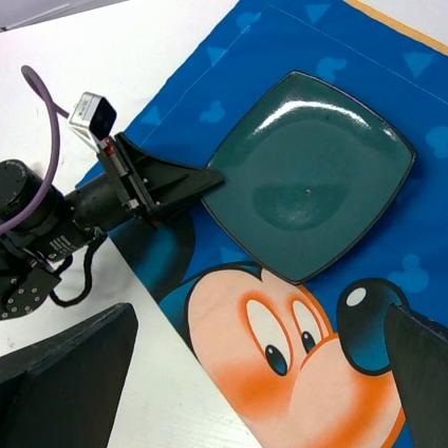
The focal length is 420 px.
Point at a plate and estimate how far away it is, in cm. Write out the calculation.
Position in the image: (309, 174)
Opposite edges: (241, 247), (365, 106)
Span in pixels = sqrt((365 - 241)^2 + (247 - 106)^2) = 188 px
Actual span ≈ 19.0 cm
Distance from the camera = focal length * actual span / span in pixels = 420 * 19.0 / 188 = 42.4 cm
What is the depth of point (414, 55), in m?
0.433
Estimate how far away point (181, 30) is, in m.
0.592
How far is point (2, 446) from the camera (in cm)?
7.4
